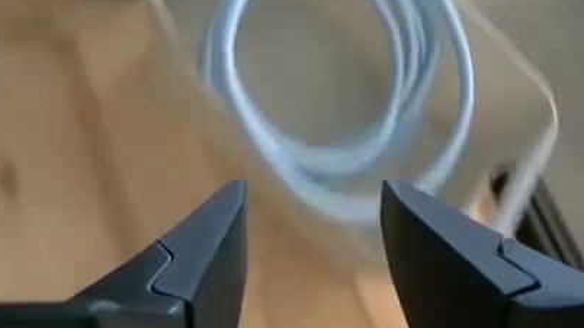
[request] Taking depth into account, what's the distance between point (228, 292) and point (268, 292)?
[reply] 0.171 metres or so.
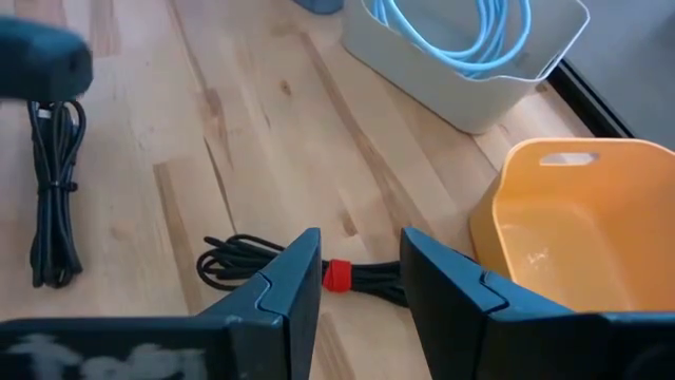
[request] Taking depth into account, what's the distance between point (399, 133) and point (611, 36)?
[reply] 2.241 metres or so.
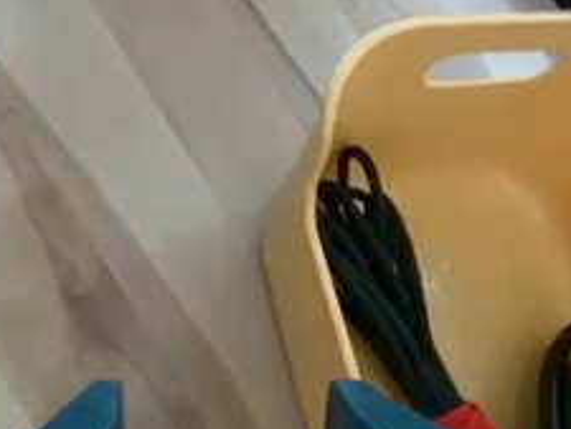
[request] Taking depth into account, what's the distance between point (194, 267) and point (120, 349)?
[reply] 0.036 metres or so.
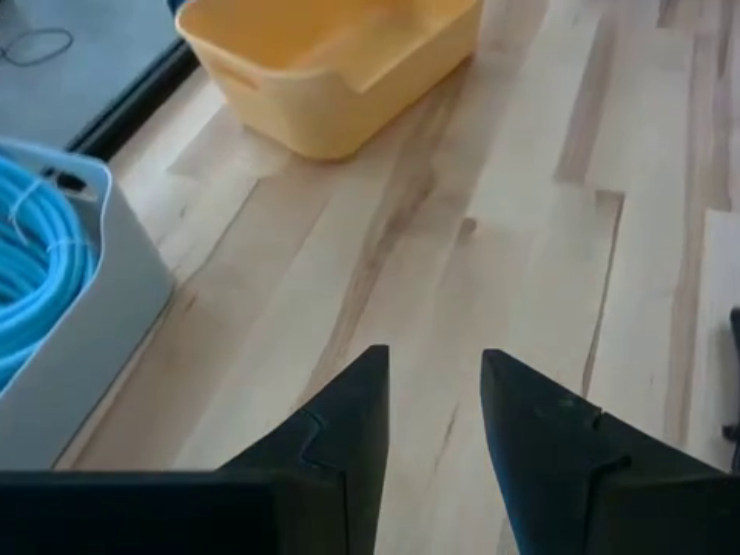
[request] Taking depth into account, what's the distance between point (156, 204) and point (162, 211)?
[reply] 0.011 metres or so.
